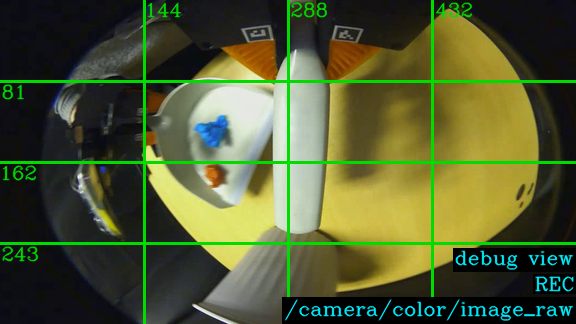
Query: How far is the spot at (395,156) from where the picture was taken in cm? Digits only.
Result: 19.6
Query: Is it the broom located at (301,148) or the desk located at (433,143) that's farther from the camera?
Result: desk
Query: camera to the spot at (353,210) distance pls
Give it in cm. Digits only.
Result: 23.3
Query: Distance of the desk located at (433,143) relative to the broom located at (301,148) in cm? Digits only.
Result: 20.3
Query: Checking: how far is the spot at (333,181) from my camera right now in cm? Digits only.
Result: 23.3
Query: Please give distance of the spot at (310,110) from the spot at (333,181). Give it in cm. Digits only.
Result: 16.0
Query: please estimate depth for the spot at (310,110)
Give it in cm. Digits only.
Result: 9.5
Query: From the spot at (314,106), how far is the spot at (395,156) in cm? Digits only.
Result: 16.5
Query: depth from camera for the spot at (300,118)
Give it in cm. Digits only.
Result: 9.7
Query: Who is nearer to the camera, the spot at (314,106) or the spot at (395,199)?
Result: spot at (314,106)
